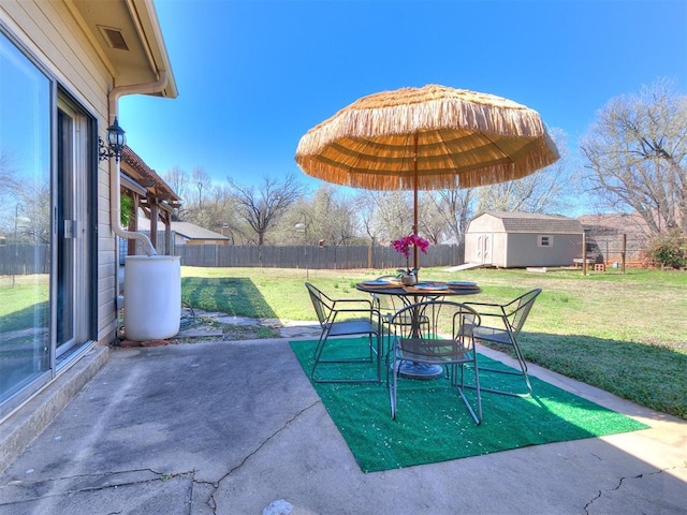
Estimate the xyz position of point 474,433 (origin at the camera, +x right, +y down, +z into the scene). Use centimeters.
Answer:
(74, 100, 204)

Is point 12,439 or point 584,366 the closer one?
point 12,439

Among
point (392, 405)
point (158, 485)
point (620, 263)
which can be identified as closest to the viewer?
point (158, 485)

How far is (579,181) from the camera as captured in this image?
18953mm

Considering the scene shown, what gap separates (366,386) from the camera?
9.02 ft

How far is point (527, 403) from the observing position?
8.09 ft

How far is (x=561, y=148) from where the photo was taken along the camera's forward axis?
20.9 meters

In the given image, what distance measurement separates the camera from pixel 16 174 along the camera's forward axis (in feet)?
6.48

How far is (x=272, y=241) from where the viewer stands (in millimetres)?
29469

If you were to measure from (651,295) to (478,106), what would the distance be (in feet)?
29.6

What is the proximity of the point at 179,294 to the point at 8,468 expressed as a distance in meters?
2.45

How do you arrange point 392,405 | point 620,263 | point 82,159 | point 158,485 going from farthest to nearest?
point 620,263 → point 82,159 → point 392,405 → point 158,485

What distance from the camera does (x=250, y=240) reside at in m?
30.5

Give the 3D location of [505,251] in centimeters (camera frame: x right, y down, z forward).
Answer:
(800, -29, 1794)

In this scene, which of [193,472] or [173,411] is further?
[173,411]

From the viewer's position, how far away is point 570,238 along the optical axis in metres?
19.3

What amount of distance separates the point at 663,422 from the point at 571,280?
11434mm

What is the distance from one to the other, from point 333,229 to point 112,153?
23632 mm

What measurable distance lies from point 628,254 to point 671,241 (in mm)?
3361

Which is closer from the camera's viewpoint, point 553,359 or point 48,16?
point 48,16

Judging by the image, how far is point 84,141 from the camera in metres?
3.18

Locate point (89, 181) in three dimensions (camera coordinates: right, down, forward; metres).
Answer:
(-2.25, -0.67, 3.21)

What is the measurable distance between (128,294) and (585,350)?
4816mm
